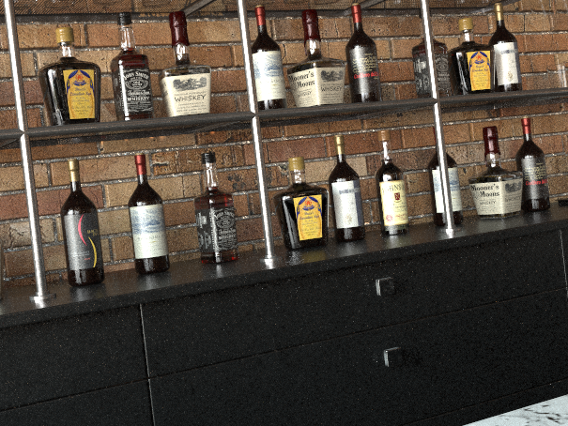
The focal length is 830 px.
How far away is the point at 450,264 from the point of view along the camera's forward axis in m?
2.14

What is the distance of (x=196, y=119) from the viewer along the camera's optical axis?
1.93 m

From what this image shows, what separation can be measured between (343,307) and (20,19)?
1.09m

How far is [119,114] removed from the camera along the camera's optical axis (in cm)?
200

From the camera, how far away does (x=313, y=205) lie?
87.6 inches

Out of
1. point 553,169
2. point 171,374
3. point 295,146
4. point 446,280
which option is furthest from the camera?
point 553,169

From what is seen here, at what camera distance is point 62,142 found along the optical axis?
2.13 m

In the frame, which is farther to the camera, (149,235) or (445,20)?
(445,20)

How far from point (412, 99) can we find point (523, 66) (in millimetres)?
886

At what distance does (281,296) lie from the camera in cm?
190

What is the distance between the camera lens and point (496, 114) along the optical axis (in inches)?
114

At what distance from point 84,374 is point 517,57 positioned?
5.55ft

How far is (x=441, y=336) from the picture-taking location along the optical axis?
83.7 inches

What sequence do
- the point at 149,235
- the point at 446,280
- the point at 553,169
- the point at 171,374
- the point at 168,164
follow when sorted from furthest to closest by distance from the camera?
1. the point at 553,169
2. the point at 168,164
3. the point at 446,280
4. the point at 149,235
5. the point at 171,374

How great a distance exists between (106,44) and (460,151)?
1244 mm

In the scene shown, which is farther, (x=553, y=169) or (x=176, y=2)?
(x=553, y=169)

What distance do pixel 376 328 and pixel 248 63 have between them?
2.32 ft

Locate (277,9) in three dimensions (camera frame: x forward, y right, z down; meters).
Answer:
(2.44, -0.02, -0.60)

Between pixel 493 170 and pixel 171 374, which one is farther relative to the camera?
pixel 493 170

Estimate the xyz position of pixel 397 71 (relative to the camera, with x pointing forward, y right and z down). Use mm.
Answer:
(2687, 360, -452)

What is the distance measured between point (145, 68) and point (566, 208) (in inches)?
55.6

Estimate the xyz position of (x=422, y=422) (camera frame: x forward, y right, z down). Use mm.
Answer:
(2090, 337, 512)

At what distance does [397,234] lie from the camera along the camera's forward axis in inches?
93.6
